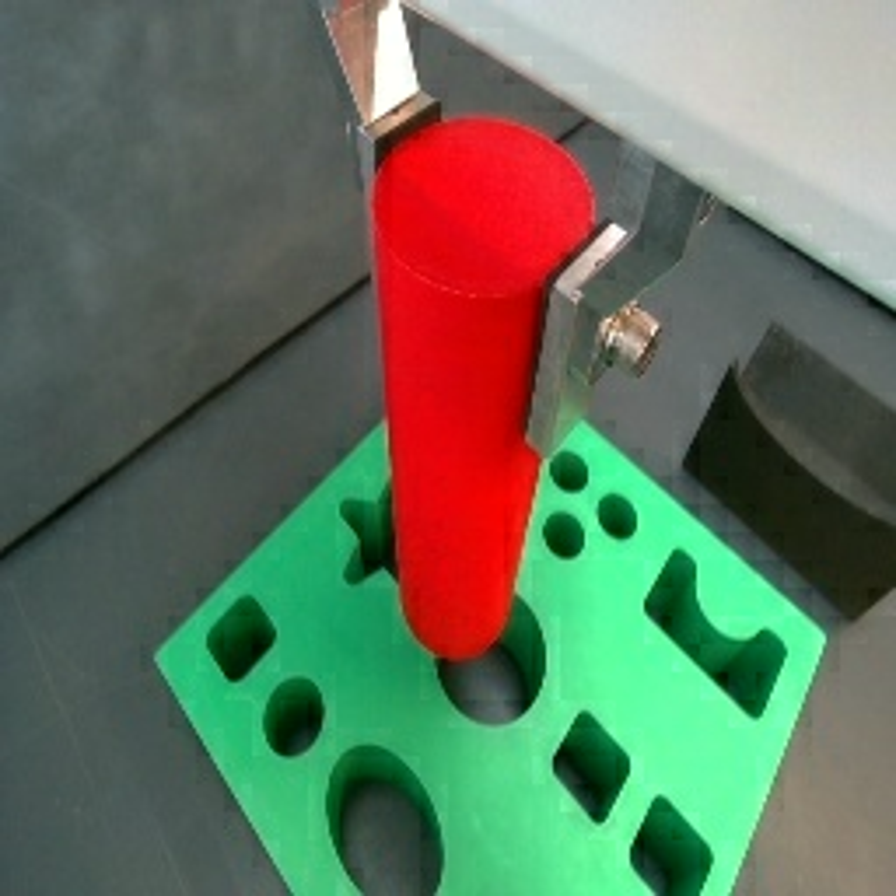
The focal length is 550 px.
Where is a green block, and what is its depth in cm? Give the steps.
Position in the image: (666, 680)
Opposite edges: (159, 661), (817, 661)
Size in pixels = 817 - 159 = 658 px
Physical size ≈ 30.9 cm
Distance from the camera = focal length × physical size / size in pixels = 550 × 30.9 / 658 = 25.8 cm
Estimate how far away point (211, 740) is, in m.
0.234
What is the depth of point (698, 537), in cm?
28.7
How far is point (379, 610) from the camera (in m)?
0.264
